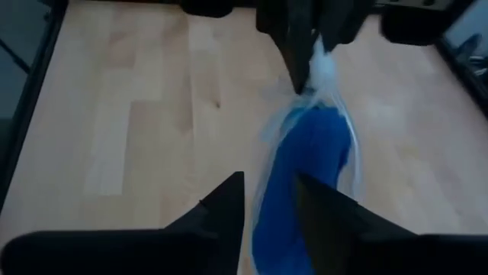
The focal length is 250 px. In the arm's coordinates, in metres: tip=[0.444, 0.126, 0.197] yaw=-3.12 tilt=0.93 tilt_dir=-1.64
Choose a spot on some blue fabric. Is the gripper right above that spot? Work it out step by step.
Blue fabric: pixel (313, 151)
Spot straight below the gripper: (234, 249)
Gap right in the picture ≈ 0.019 m
Gap up in the picture ≈ 0.012 m
Picture right, in the arm's axes = (cos(yaw), sin(yaw)) = (cos(-3.12), sin(-3.12)) = (-1.000, -0.022)
Picture up, in the arm's axes = (-sin(yaw), cos(yaw)) = (0.022, -1.000)
Move = gap right · picture right + gap up · picture up = 0.019 · (-1.000, -0.022) + 0.012 · (0.022, -1.000) = (-0.019, -0.012) m
Target = tip + move = (0.444, 0.126) + (-0.019, -0.012) = (0.425, 0.114) m
Distance to move = √((-0.019)² + (-0.012)²) = 0.022 m
Lined up (within 0.02 m)? 0.022 ≥ 0.02, so no
